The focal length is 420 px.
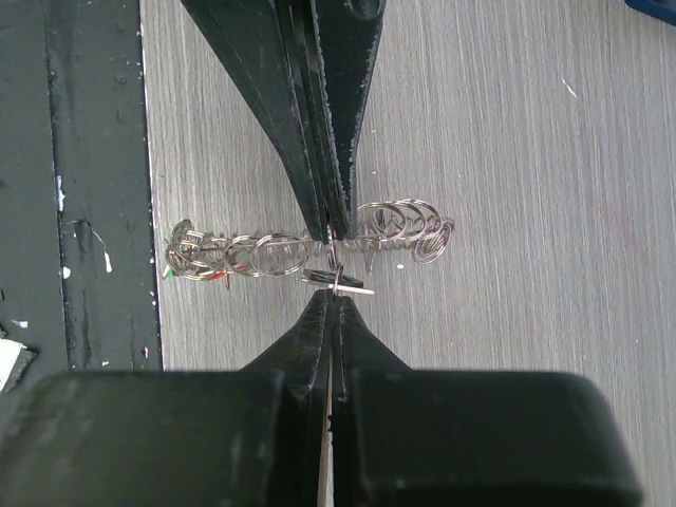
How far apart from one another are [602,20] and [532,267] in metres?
0.252

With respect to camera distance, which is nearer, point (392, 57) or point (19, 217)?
point (19, 217)

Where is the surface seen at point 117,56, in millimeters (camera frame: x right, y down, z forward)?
(-159, -141, 293)

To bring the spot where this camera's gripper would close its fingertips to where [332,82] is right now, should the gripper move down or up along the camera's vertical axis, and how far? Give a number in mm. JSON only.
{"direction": "up", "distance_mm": 58}

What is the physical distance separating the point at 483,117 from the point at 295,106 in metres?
0.309

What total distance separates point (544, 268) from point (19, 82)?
0.436 meters

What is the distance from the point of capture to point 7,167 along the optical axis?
0.902 feet

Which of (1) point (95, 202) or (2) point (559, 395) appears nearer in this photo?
(2) point (559, 395)

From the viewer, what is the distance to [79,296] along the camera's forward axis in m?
0.286

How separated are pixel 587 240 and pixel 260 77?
0.391 meters

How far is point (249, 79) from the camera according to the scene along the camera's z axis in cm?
9.4

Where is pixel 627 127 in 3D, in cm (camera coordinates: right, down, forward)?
(28.3, -12.4, 40.2)

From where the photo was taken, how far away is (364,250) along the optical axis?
0.335 meters

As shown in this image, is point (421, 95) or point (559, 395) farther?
point (421, 95)

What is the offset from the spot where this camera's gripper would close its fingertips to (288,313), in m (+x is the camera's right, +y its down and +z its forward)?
(-0.037, 0.029, 0.172)

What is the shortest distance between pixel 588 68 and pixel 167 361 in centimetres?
45.4

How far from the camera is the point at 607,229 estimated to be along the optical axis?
0.395 meters

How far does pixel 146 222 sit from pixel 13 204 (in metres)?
0.084

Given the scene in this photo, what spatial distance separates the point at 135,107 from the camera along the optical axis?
29.6 cm

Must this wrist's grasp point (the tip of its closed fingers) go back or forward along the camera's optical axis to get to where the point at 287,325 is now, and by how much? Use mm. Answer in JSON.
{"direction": "forward", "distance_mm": 172}

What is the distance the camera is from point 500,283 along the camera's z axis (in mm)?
366

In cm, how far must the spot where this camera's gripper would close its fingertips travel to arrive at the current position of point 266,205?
18.5

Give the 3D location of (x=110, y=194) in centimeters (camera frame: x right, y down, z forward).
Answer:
(-16.3, -4.1, 29.2)

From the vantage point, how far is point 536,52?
0.378 metres

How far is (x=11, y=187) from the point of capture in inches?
10.83

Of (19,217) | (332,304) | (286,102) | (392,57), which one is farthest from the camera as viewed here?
(392,57)

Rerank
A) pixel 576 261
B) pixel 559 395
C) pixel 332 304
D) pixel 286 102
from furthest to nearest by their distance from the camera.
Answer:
pixel 576 261, pixel 332 304, pixel 286 102, pixel 559 395
